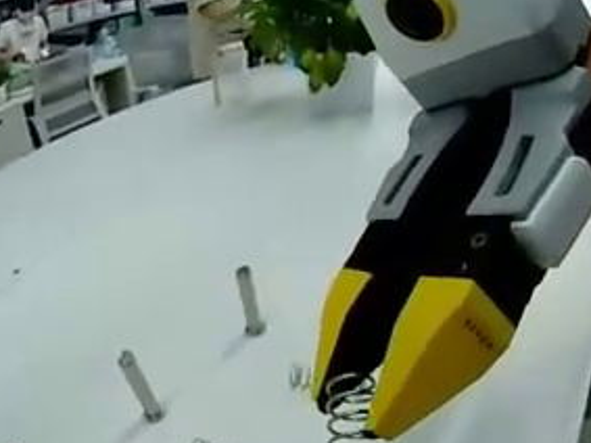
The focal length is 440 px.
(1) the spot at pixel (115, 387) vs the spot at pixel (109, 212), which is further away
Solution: spot at pixel (109, 212)
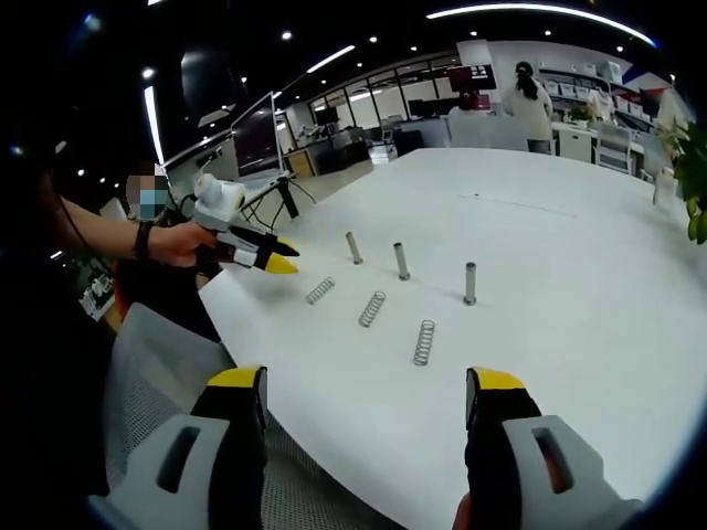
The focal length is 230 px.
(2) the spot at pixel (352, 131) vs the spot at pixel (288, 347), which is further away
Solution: spot at pixel (352, 131)
